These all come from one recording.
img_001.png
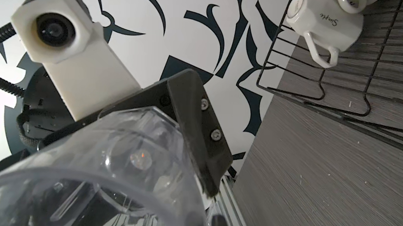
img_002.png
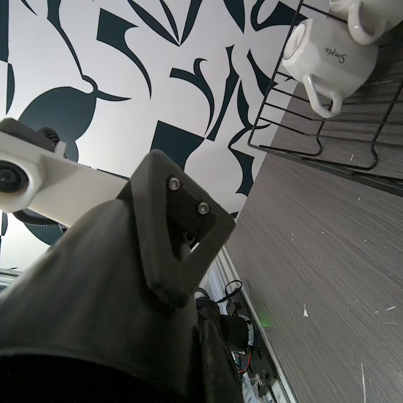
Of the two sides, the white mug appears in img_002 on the right.
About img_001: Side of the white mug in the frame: right.
